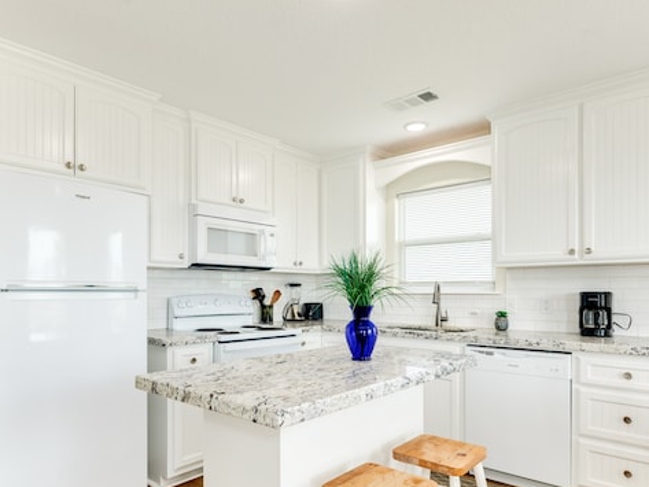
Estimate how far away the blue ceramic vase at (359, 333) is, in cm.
178.0
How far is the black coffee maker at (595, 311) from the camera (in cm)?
274.8
